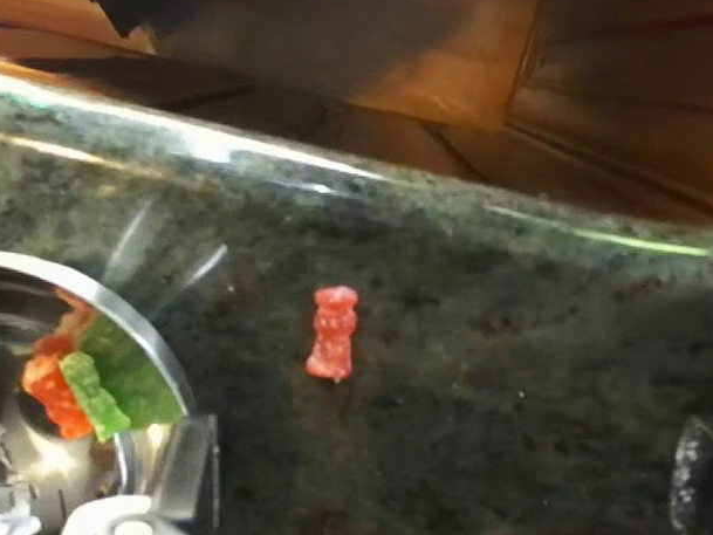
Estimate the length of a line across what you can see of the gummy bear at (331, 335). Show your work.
True span ≈ 3.0 cm
Endpoints: (326, 379), (338, 285)
Span in pixels = √((338 - 326)² + (379 - 285)²) = 95 px
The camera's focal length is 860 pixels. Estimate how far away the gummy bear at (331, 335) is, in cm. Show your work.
Depth = focal length · true span / span in pixels = 860 · 3.0 / 95 = 27.2 cm
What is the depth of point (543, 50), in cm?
87.8
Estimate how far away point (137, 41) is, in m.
1.099
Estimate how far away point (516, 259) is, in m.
0.259
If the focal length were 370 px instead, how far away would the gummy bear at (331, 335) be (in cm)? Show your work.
Depth = focal length · true span / span in pixels = 370 · 3.0 / 95 = 11.7 cm
